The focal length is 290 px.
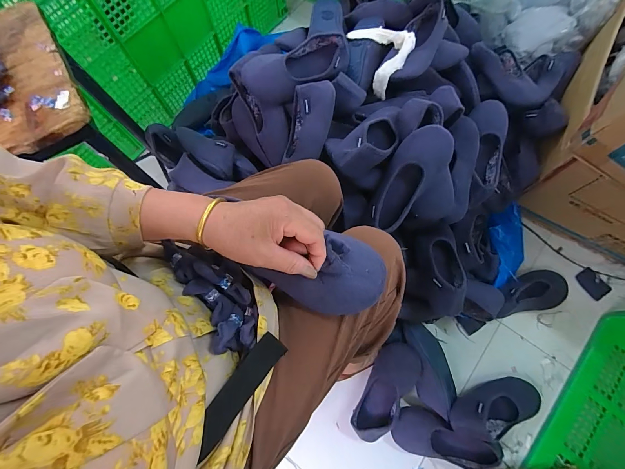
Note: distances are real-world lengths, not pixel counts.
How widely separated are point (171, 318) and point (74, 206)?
0.428ft

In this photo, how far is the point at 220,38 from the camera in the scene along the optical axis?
3.361 feet

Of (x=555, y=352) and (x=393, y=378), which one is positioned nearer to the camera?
(x=393, y=378)

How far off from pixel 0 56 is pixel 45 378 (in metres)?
0.604

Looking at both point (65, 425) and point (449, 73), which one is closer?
point (65, 425)

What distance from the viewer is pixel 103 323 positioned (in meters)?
0.189

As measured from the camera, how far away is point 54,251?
20.2cm

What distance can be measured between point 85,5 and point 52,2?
77 millimetres

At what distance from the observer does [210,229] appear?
28.0 centimetres

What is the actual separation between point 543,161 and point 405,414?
2.335ft

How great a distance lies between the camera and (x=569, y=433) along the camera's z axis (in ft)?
2.367

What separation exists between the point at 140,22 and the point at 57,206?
2.650ft

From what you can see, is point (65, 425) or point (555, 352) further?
point (555, 352)

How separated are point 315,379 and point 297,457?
1.771ft

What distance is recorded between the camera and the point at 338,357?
0.360 meters

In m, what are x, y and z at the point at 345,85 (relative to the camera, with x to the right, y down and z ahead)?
(0.070, -0.313, 0.617)

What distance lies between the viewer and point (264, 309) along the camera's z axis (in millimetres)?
333

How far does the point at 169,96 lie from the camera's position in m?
1.022

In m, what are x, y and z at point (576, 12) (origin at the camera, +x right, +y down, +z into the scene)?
(0.793, -0.667, 0.882)

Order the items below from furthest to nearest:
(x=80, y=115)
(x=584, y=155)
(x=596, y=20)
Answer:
(x=596, y=20), (x=584, y=155), (x=80, y=115)

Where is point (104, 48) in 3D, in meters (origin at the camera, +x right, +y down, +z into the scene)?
(-0.544, -0.488, 0.769)

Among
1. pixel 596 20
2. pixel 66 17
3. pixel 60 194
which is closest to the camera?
pixel 60 194

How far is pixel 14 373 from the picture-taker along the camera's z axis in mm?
148
